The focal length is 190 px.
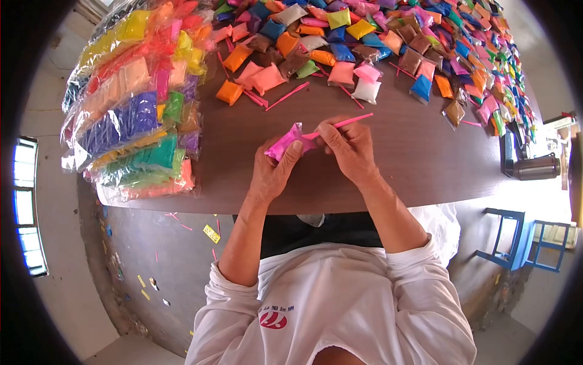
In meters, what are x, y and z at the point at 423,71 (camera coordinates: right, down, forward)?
(0.289, -0.255, 0.313)

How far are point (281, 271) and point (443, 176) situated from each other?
0.42 metres

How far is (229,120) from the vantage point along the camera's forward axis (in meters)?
0.36

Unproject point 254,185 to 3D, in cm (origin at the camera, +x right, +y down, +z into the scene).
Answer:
(-7.5, 1.0, 29.8)

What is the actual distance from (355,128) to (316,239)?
0.31 metres

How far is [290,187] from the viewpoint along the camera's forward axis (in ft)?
1.15

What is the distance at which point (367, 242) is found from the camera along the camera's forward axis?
44.2 cm

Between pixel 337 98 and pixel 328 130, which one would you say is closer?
pixel 328 130

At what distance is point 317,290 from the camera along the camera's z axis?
262 mm

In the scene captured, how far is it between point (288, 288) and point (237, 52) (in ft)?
1.70

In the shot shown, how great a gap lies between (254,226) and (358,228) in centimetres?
28.7

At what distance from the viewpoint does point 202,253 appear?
1.02 meters

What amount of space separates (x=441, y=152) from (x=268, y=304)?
47.2 centimetres

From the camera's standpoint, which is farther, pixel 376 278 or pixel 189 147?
pixel 189 147

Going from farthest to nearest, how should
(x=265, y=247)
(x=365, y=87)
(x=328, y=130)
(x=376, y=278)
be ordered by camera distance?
(x=265, y=247) → (x=365, y=87) → (x=376, y=278) → (x=328, y=130)

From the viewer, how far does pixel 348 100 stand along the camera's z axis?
341 millimetres

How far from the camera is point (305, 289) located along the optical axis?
0.903 feet

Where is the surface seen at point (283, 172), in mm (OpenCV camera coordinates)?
(-25, -11, 275)

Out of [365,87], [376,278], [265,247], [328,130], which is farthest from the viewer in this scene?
[265,247]

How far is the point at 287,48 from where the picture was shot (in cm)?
32.8

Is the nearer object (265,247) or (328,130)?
(328,130)

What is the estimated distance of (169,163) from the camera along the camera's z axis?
0.855 feet

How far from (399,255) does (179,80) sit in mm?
537
